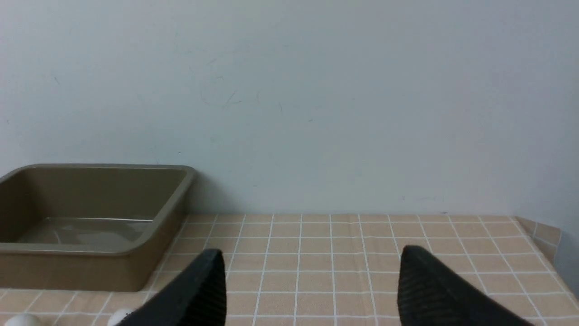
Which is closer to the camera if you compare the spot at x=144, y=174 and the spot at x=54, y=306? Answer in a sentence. The nearer one is the spot at x=54, y=306.
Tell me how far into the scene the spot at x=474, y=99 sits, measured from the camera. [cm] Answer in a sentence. Its depth is about 58.5 cm.
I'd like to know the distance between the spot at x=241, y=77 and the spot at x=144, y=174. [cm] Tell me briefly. Approximately 22.3 cm.
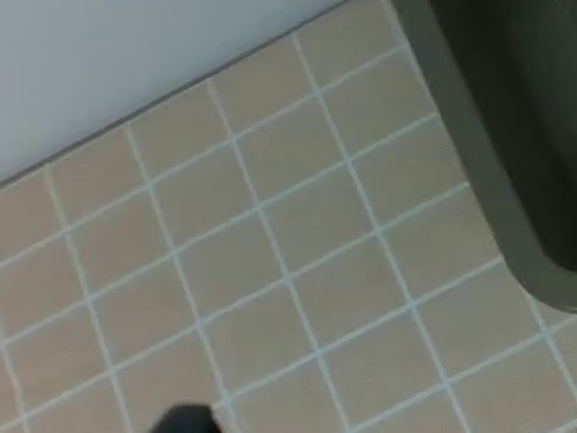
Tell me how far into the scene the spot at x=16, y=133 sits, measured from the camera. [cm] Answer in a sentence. Its depth is about 60.8 cm.
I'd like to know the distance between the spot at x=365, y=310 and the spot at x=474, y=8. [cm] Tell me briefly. Approximately 14.3 cm.
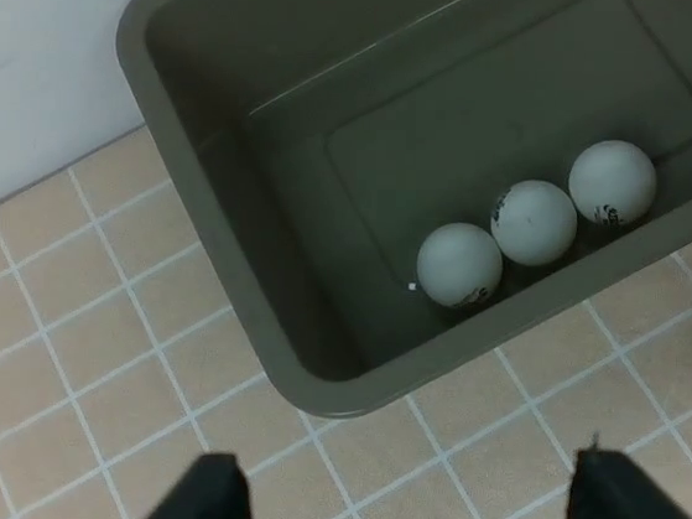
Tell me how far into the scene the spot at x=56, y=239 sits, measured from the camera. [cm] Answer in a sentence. Its depth is about 58.2 cm.
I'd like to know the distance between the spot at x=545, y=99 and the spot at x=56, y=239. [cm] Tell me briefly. Approximately 26.0 cm.
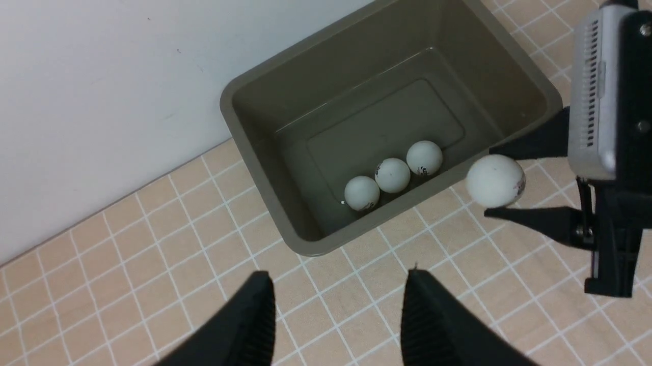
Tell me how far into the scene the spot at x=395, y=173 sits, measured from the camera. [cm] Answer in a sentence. Its depth is about 50.2 cm.
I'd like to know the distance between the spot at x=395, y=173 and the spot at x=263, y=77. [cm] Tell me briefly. Approximately 18.0 cm.
